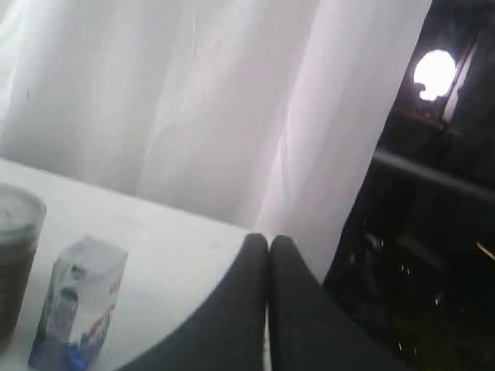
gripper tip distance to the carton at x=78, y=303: 28.7 centimeters
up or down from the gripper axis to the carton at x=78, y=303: down
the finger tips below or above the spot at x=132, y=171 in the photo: below
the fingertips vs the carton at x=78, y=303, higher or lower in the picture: higher
